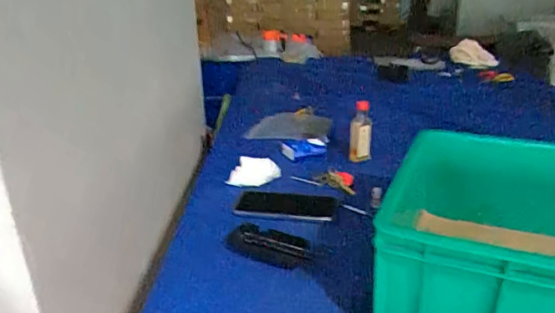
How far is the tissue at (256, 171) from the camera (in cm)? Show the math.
Edges: (230, 171), (281, 171)
True size ≈ 9.4 cm
Size in the image = 281 - 230 = 51 px
Focal length ≈ 460 px
Depth = focal length × true size / size in the image = 460 × 9.4 / 51 = 84.8 cm
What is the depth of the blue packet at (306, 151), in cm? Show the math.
Edges: (281, 151), (326, 148)
True size ≈ 9.5 cm
Size in the image = √((326 - 281)² + (151 - 148)²) = 45 px
Depth = focal length × true size / size in the image = 460 × 9.5 / 45 = 97.1 cm
